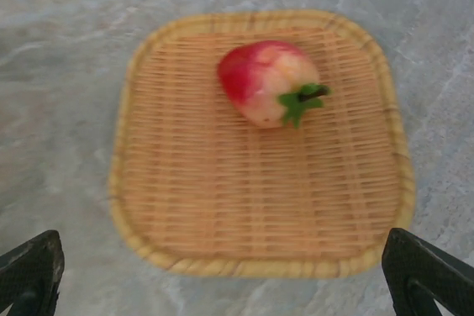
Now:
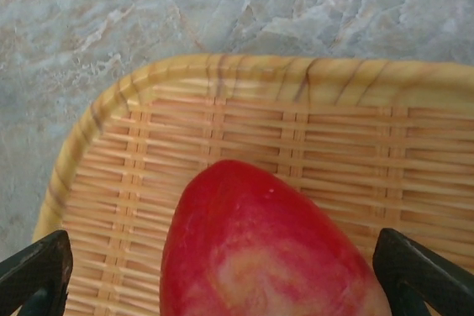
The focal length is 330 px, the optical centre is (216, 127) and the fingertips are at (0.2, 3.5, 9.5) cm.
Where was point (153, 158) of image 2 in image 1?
[180, 65]
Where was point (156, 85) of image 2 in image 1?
[180, 30]
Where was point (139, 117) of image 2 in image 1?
[170, 46]
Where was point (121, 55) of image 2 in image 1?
[141, 29]
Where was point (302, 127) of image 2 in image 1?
[252, 40]
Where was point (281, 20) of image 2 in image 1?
[230, 7]
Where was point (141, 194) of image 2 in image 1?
[177, 82]
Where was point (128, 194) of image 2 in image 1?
[169, 83]
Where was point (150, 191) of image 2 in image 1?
[181, 80]
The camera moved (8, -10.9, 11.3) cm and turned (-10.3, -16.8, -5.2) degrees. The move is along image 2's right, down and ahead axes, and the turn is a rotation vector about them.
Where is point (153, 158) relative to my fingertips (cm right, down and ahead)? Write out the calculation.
Same point in image 1: (180, 65)
Lens distortion: small
Corrected for the turn = (180, 65) rotated by (10.3, 16.8, 5.2) degrees = (288, 0)
Disparity in y = 0 − 158 = -158 px
Pixels from centre = 0 − 127 = -127 px
Depth = (focal length × move down − pixels from centre × move ahead) ÷ disparity = (330 × (-10.9) − (-127) × 11.3) ÷ (-158) = (-3597 − (-1435.1)) ÷ (-158) = -2161.9 ÷ (-158) = 13.7 cm
Right of the camera = (x − centre x) × depth ÷ focal length = (153 − 216) × 13.7 ÷ 330 = -2.6 cm
Down from the camera = (y − centre y) × depth ÷ focal length = (158 − 127) × 13.7 ÷ 330 = 1.3 cm
From the fingertips = (right, down, depth) − fingertips = (-2.6, 1.3, 13.7) − (0.2, 3.5, 9.5) = (-2.8, -2.2, 4.2) cm
Would closing now pinch that exact spot? no
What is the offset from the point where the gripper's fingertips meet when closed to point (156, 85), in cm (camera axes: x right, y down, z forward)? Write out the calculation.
Same point in image 1: (180, 30)
Lens distortion: small
Corrected for the turn = (180, 30) rotated by (10.3, 16.8, 5.2) degrees = (291, -40)
Disparity in x = 291 − 156 = 135 px
Pixels from centre = 291 − 216 = 75 px
Depth = (focal length × move right − pixels from centre × move ahead) ÷ disparity = (330 × 8 − 75 × 11.3) ÷ 135 = (2640 − 847.5) ÷ 135 = 1792.5 ÷ 135 = 13.3 cm
Right of the camera = (x − centre x) × depth ÷ focal length = (156 − 216) × 13.3 ÷ 330 = -2.4 cm
Down from the camera = (y − centre y) × depth ÷ focal length = (85 − 127) × 13.3 ÷ 330 = -1.7 cm
From the fingertips = (right, down, depth) − fingertips = (-2.4, -1.7, 13.3) − (0.2, 3.5, 9.5) = (-2.6, -5.2, 3.8) cm
Would closing now pinch that exact spot? no
